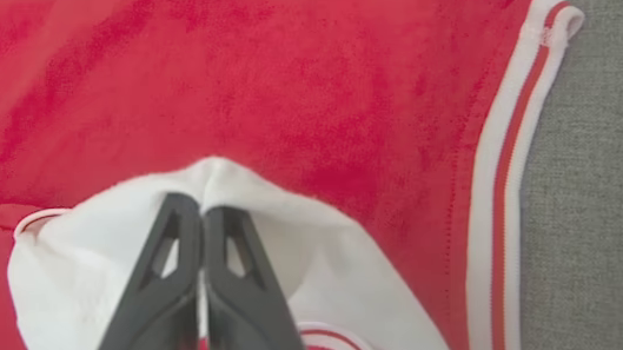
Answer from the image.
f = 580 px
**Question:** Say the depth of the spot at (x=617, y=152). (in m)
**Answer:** Close to 0.183 m.

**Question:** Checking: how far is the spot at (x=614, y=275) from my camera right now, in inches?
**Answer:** Approximately 6.9 in.

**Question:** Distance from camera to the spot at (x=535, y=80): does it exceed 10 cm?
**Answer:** yep

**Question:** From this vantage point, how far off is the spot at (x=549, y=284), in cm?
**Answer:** It's roughly 18.0 cm from the lens.

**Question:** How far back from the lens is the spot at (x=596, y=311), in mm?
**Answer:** The depth is 174 mm.

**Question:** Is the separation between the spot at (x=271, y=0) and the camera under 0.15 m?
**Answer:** nope

